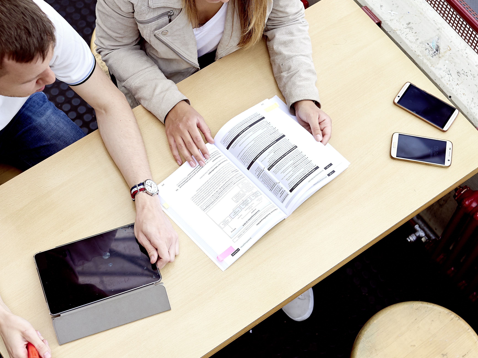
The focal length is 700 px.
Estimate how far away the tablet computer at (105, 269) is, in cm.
179.9
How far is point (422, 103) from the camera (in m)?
2.02
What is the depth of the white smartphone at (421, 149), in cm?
196.0
